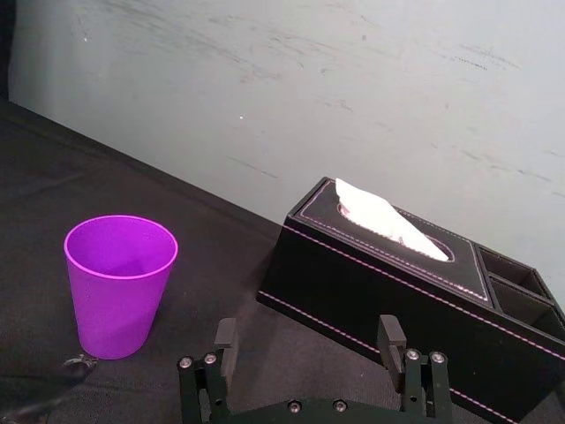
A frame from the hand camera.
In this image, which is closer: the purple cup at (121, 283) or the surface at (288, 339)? The purple cup at (121, 283)
